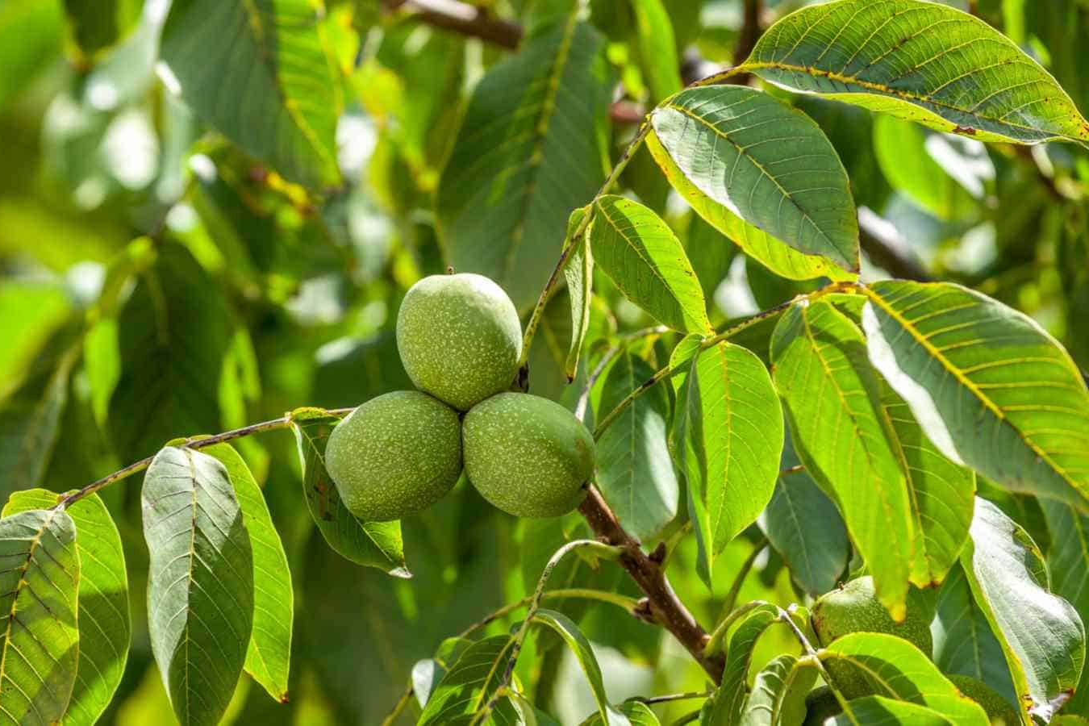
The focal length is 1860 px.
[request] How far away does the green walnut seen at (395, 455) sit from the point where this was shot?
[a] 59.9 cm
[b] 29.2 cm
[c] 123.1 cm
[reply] [a]
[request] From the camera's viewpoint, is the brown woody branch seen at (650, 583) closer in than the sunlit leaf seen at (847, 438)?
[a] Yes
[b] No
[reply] [b]
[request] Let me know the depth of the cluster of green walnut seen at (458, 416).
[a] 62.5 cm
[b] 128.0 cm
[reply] [a]
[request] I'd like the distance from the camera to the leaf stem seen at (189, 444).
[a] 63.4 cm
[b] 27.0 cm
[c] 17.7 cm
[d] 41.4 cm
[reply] [a]
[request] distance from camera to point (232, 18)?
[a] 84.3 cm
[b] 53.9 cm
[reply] [a]
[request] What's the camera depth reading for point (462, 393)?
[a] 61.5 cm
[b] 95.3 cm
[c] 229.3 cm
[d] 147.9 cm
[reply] [a]
